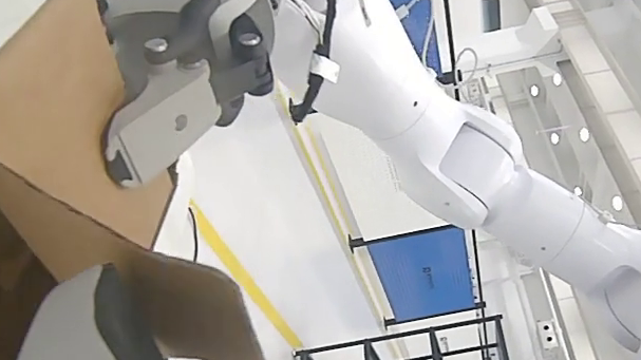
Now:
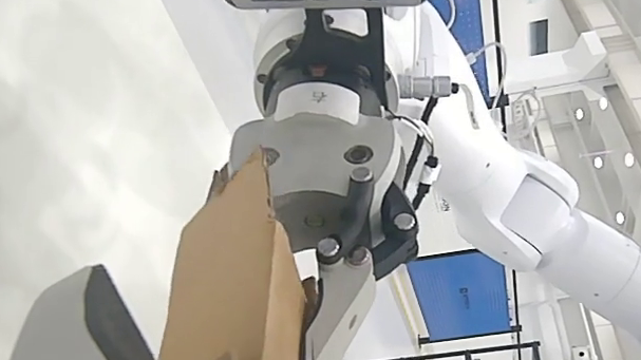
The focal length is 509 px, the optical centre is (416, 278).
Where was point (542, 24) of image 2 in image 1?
[493, 1]
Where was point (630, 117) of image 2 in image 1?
[584, 92]
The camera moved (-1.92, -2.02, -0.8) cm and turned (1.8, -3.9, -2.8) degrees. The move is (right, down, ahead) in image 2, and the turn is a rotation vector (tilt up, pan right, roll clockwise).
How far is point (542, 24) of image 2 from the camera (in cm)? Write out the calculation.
Same point in image 1: (493, 1)
Lens distortion: small
With the camera's turn undone = (493, 1) rotated by (-1.8, 3.9, 2.8) degrees = (540, 23)
Parallax in x = 540 - 542 = -2 px, too small to triangulate
Depth by eye ≈ 641.4 cm
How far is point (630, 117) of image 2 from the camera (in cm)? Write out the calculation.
Same point in image 1: (584, 92)
Lens distortion: small
With the camera's turn undone = (584, 92) rotated by (-1.8, 3.9, 2.8) degrees = (630, 115)
Parallax in y = 115 - 117 = -2 px, too small to triangulate
Depth by eye ≈ 604.6 cm
